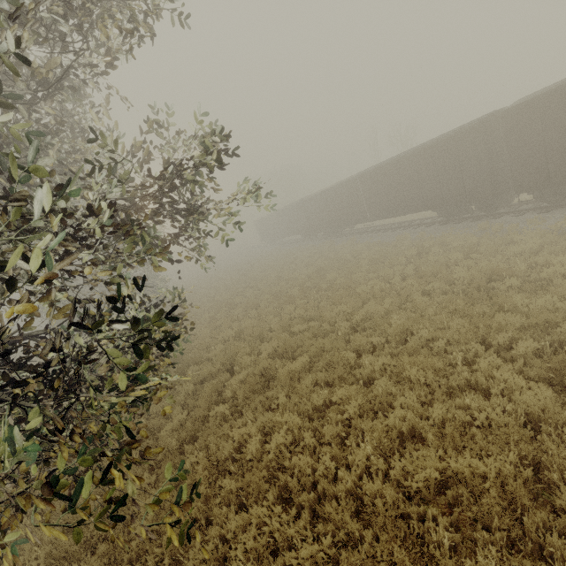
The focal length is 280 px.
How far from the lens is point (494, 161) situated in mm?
13781

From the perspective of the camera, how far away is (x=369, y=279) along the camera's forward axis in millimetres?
14062

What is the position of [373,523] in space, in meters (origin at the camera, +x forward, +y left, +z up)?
(3.79, -1.21, -3.23)

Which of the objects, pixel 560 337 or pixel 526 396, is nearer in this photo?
pixel 526 396

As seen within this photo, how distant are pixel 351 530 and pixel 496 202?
16615 millimetres

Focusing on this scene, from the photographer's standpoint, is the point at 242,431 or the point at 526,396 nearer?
the point at 526,396

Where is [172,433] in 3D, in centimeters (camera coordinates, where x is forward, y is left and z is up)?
(743, 289, -396)

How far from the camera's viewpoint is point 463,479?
3.97m

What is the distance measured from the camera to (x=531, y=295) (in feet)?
24.3

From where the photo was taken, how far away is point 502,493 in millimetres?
3760

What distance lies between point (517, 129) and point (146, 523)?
17.7 meters

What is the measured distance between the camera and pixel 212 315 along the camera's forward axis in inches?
712

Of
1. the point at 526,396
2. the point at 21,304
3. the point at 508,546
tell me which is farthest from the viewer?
the point at 526,396

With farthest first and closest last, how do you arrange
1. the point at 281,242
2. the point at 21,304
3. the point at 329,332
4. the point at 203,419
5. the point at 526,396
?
1. the point at 281,242
2. the point at 329,332
3. the point at 203,419
4. the point at 526,396
5. the point at 21,304

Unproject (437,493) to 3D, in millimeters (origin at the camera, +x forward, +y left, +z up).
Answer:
(4246, -2315, -3151)

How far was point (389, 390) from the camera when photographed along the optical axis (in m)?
6.24

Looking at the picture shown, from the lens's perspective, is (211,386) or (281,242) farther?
(281,242)

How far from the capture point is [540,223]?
11891mm

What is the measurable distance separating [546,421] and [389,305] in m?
6.09

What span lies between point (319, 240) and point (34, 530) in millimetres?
29349

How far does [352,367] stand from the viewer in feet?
25.0

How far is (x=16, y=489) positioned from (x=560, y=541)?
5.48m

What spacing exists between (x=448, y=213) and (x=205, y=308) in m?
17.0
